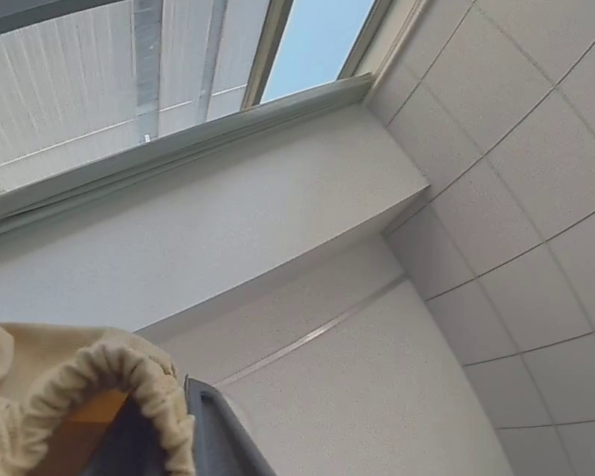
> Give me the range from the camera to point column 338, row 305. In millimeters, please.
2933 millimeters.
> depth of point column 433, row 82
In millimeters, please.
2314 millimeters.
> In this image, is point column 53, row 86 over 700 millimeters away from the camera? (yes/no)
Yes.
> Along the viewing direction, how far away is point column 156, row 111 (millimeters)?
1787 millimeters.
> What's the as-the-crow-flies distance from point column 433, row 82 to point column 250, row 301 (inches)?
72.1 inches.
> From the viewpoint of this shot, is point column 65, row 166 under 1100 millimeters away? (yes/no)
No.
